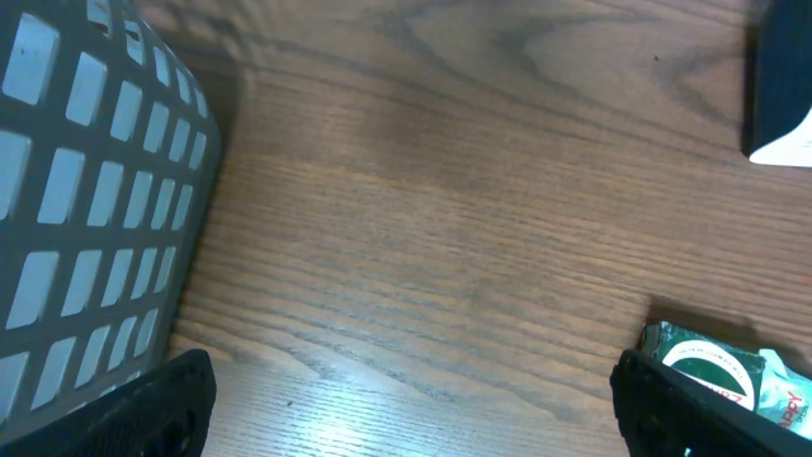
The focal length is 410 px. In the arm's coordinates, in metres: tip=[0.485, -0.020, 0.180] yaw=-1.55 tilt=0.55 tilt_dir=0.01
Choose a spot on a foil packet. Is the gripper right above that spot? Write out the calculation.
Foil packet: pixel (749, 376)
Going straight down, the gripper lands at: (404, 304)
Gap right in the picture ≈ 0.206 m
Gap up in the picture ≈ -0.037 m
Picture right, in the arm's axes = (cos(yaw), sin(yaw)) = (cos(-1.55), sin(-1.55)) = (0.021, -1.000)
Picture up, in the arm's axes = (-sin(yaw), cos(yaw)) = (1.000, 0.021)
Move = gap right · picture right + gap up · picture up = 0.206 · (0.021, -1.000) + (-0.037) · (1.000, 0.021) = (-0.033, -0.207) m
Goal = tip + move = (0.485, -0.020) + (-0.033, -0.207) = (0.452, -0.227) m
Length of the move = √((-0.033)² + (-0.207)²) = 0.210 m
Lined up (within 0.02 m)? 0.210 ≥ 0.02, so no
